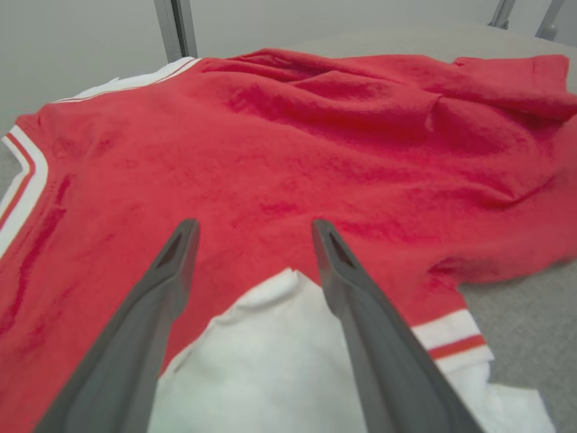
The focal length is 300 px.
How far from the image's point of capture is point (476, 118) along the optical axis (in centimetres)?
17.4

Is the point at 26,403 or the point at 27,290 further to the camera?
the point at 27,290

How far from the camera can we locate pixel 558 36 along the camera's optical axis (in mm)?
881

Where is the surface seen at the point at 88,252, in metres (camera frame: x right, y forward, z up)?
(-0.091, 0.126, -0.017)

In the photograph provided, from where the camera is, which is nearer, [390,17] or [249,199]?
[249,199]

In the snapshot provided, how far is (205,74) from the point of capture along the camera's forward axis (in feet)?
0.766

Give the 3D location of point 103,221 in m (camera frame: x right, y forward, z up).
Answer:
(-0.091, 0.137, -0.003)

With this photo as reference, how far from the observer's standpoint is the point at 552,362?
0.389 feet

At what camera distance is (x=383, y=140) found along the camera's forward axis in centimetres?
18.6

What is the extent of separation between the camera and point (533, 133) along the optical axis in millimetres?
187

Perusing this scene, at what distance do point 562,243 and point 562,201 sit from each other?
0.091ft

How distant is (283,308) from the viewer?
0.117 metres

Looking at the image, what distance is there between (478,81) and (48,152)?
0.286 m

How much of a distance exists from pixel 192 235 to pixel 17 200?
0.424 ft

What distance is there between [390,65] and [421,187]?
0.119m

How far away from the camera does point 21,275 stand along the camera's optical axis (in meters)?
0.117

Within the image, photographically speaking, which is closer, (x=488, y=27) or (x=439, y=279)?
(x=439, y=279)

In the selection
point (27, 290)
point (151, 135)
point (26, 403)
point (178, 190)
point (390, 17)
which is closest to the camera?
point (26, 403)

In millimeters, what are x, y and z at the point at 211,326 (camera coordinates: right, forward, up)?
(-29, 110, -42)

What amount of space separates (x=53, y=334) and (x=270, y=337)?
0.274ft

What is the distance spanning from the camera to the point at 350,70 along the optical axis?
21.0cm

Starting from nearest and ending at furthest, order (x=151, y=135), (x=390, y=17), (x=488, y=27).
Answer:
(x=151, y=135) → (x=488, y=27) → (x=390, y=17)

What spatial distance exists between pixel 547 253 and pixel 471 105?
9.1cm
